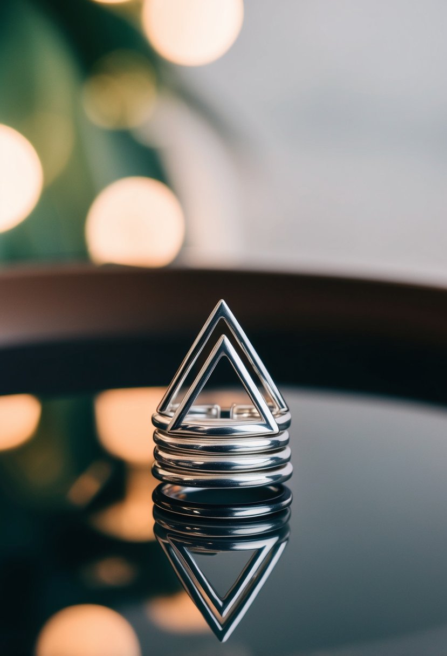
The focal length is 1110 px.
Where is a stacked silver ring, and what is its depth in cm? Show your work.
Position in the image: (220, 427)
Endpoints: (220, 486), (225, 303)
Apparent size = sqrt((225 - 220)^2 + (486 - 303)^2) = 183 px
Physical size ≈ 2.7 cm
Depth = focal length * physical size / apparent size = 1110 * 2.7 / 183 = 16.4 cm
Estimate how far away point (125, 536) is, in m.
0.151
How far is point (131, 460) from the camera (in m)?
0.181
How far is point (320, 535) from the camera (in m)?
0.152
